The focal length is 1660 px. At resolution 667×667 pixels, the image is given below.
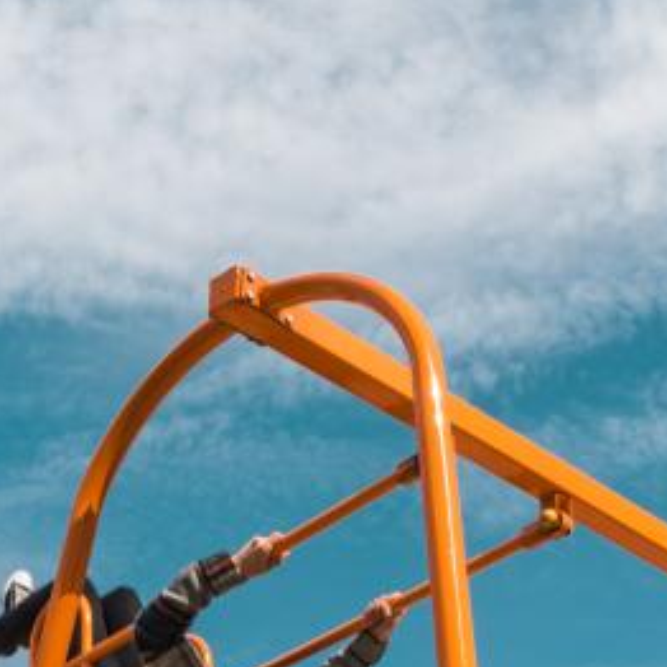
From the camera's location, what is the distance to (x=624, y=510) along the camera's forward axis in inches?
302

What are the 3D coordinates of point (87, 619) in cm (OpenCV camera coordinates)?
(-113, 132, 763)

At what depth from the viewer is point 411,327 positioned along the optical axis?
19.3 feet

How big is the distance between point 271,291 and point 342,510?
1.05 m

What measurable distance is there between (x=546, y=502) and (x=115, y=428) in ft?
6.45

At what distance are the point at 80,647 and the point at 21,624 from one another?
0.81m

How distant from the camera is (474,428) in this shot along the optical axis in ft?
22.8

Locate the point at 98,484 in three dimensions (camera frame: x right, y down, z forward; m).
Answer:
(-1.07, 0.69, 7.58)

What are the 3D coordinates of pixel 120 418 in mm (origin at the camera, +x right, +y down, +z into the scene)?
(-959, 386, 7537)

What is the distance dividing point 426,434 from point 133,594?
10.8ft

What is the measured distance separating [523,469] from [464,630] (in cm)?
231

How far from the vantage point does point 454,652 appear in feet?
16.0

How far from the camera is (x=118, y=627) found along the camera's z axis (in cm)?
818

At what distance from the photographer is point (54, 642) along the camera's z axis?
7.46 meters

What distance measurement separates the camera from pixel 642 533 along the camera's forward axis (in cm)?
772

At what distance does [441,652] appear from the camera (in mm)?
4909

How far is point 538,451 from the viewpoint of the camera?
23.9 feet

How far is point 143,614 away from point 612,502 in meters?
2.22
